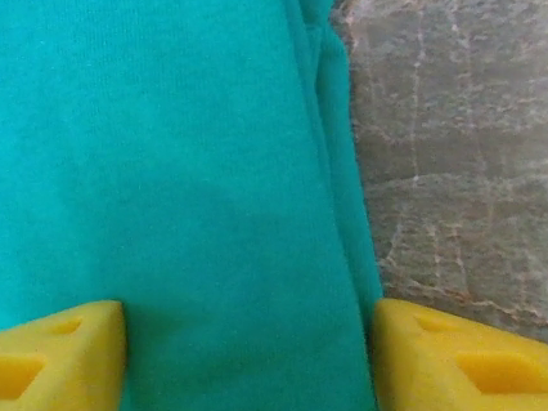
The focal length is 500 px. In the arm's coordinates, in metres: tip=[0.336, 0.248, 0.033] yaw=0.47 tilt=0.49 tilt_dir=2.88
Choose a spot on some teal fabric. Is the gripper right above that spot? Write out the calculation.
Teal fabric: pixel (90, 79)
Where the gripper would land: (247, 323)
Gap right in the picture ≈ -0.032 m
Gap up in the picture ≈ 0.045 m
Picture right, in the arm's axes = (cos(yaw), sin(yaw)) = (cos(0.47), sin(0.47)) = (0.892, 0.453)
Picture up, in the arm's axes = (-sin(yaw), cos(yaw)) = (-0.453, 0.892)
Move = gap right × picture right + gap up × picture up = -0.032 × (0.892, 0.453) + 0.045 × (-0.453, 0.892) = (-0.049, 0.026) m
New position = tip + move = (0.336, 0.248) + (-0.049, 0.026) = (0.287, 0.274) m
Length of the move = √((-0.049)² + 0.026²) = 0.055 m
Lined up (within 0.02 m)? 0.055 ≥ 0.02, so no
